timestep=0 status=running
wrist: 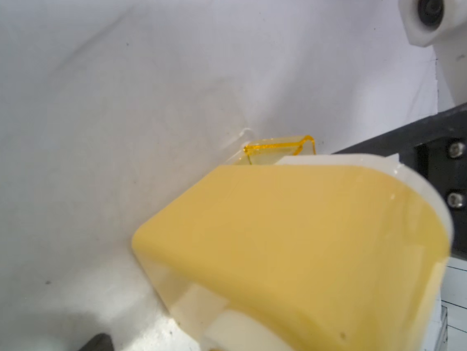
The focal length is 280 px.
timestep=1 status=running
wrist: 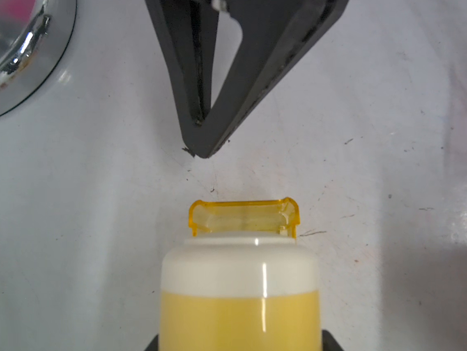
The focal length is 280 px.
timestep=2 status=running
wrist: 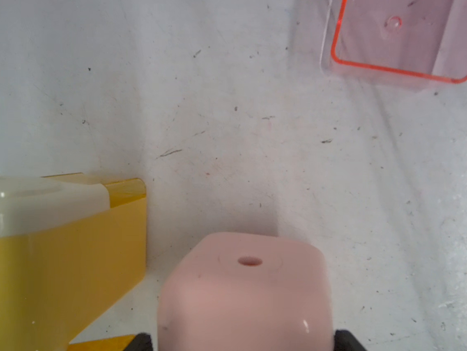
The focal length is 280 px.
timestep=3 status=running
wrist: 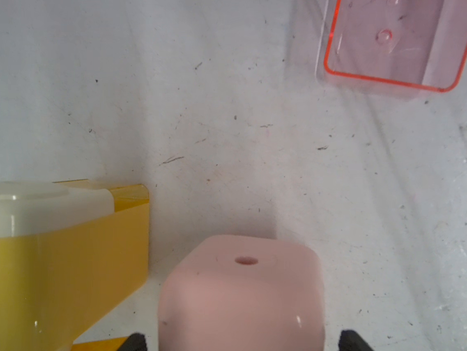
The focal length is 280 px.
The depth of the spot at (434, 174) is 13.2 centimeters.
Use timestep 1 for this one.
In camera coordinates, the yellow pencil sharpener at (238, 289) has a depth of 6.7 centimeters.
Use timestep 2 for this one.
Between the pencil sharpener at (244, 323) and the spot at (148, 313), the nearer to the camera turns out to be the pencil sharpener at (244, 323).
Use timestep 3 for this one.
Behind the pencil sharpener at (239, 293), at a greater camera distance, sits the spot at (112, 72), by 8.3 centimeters.
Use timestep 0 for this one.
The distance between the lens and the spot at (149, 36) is 9.9 centimeters.
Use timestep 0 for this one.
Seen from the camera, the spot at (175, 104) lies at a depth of 10.8 centimeters.
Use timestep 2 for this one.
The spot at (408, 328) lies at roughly 13.9 centimeters from the camera.
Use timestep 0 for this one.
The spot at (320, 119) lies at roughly 19.1 centimeters from the camera.
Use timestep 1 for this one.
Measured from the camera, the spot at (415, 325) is 12.8 centimeters away.
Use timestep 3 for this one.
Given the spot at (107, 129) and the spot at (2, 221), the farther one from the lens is the spot at (107, 129).
